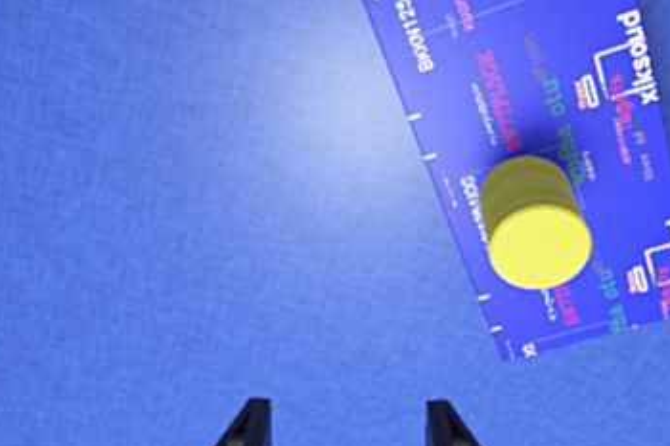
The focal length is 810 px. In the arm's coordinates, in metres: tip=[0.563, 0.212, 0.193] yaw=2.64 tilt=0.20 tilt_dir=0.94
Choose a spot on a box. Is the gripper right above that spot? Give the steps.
Box: at (533, 75)
Where the gripper would land: (365, 43)
Gap right in the picture ≈ 0.070 m
Gap up in the picture ≈ 0.003 m
Picture right, in the arm's axes = (cos(yaw), sin(yaw)) = (cos(2.64), sin(2.64)) = (-0.877, 0.481)
Picture up, in the arm's axes = (-sin(yaw), cos(yaw)) = (-0.481, -0.877)
Move = gap right · picture right + gap up · picture up = 0.070 · (-0.877, 0.481) + 0.003 · (-0.481, -0.877) = (-0.063, 0.031) m
Goal = tip + move = (0.563, 0.212) + (-0.063, 0.031) = (0.500, 0.243) m
Distance to move = √((-0.063)² + 0.031²) = 0.070 m
Lined up (within 0.02 m)? 0.070 ≥ 0.02, so no
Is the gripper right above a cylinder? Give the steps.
Cylinder: at (533, 223)
Where the gripper would land: (365, 43)
Gap right in the picture ≈ 0.068 m
Gap up in the picture ≈ -0.041 m
Picture right, in the arm's axes = (cos(yaw), sin(yaw)) = (cos(2.64), sin(2.64)) = (-0.877, 0.481)
Picture up, in the arm's axes = (-sin(yaw), cos(yaw)) = (-0.481, -0.877)
Move = gap right · picture right + gap up · picture up = 0.068 · (-0.877, 0.481) + (-0.041) · (-0.481, -0.877) = (-0.040, 0.069) m
Goal = tip + move = (0.563, 0.212) + (-0.040, 0.069) = (0.523, 0.281) m
Distance to move = √((-0.040)² + 0.069²) = 0.080 m
Lined up (within 0.02 m)? 0.080 ≥ 0.02, so no
